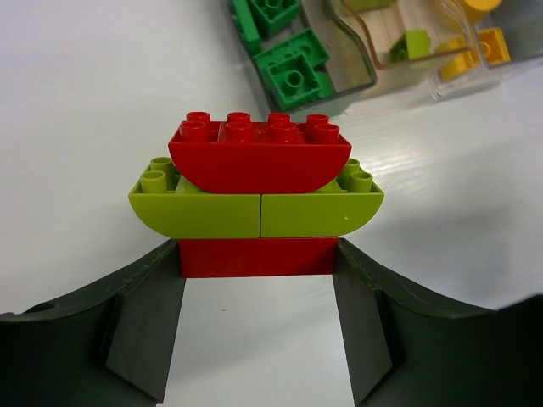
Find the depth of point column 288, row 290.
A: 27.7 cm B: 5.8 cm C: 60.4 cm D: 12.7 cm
A: 27.7 cm

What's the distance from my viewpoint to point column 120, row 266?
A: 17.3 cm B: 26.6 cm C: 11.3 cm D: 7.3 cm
B: 26.6 cm

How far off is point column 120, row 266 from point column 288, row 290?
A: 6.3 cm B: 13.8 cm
B: 13.8 cm

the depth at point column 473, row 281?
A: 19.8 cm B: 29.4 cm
B: 29.4 cm

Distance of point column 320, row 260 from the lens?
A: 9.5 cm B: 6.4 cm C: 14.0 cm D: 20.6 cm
C: 14.0 cm

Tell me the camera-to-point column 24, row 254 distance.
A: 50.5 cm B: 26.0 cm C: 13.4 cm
B: 26.0 cm

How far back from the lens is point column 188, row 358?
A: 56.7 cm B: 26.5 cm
B: 26.5 cm

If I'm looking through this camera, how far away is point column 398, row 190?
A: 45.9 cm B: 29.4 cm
B: 29.4 cm

